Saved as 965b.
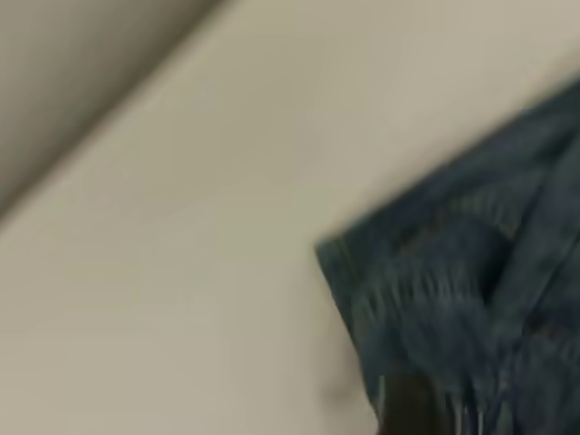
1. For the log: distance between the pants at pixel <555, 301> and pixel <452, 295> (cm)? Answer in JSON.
{"answer_cm": 4.9}
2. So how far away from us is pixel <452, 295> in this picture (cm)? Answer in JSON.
{"answer_cm": 36.6}
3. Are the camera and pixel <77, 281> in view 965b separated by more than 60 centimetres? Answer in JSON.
{"answer": false}
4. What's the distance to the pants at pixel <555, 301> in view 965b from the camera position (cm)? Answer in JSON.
{"answer_cm": 35.2}
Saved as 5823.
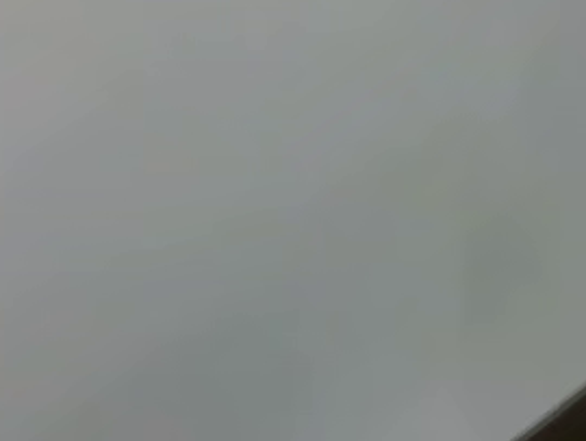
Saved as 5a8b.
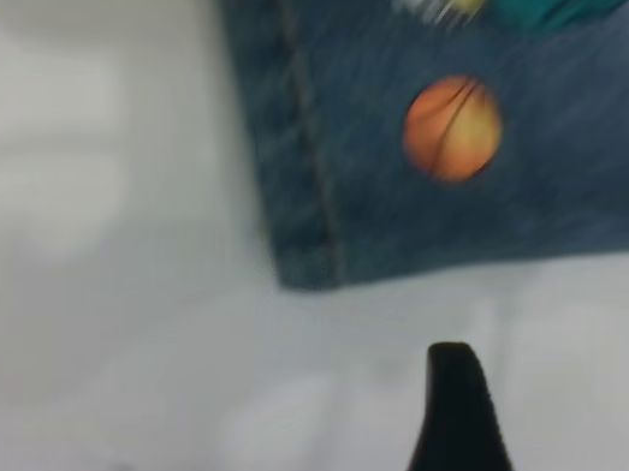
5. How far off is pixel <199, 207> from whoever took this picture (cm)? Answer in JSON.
{"answer_cm": 19.6}
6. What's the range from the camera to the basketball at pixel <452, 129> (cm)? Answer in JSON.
{"answer_cm": 20.0}
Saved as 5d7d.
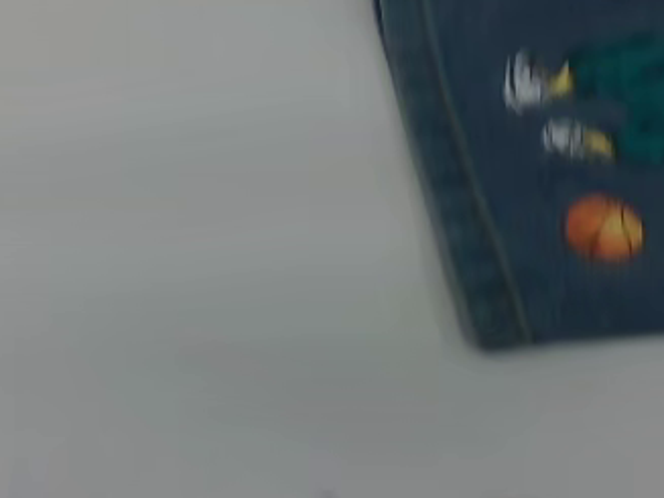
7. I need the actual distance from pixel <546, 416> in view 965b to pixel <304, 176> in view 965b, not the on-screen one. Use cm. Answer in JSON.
{"answer_cm": 17.8}
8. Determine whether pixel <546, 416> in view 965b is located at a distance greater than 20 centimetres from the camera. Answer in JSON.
{"answer": true}
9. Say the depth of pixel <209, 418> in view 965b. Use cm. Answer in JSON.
{"answer_cm": 40.2}
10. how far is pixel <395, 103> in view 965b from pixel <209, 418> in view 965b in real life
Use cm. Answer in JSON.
{"answer_cm": 20.3}
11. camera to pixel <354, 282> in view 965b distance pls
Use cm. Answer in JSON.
{"answer_cm": 39.0}
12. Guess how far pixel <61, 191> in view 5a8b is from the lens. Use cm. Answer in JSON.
{"answer_cm": 19.1}
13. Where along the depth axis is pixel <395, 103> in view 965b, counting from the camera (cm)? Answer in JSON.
{"answer_cm": 40.6}
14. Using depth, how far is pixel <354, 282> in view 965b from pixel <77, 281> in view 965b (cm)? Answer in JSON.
{"answer_cm": 16.9}
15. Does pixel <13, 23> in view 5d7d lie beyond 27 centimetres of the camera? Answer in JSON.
{"answer": true}
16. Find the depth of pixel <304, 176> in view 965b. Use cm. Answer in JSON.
{"answer_cm": 41.2}
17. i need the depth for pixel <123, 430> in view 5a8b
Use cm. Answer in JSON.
{"answer_cm": 20.3}
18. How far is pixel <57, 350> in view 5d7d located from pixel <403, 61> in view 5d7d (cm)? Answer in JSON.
{"answer_cm": 15.7}
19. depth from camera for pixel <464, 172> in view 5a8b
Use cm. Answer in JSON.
{"answer_cm": 20.3}
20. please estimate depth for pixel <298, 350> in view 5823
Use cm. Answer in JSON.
{"answer_cm": 35.7}
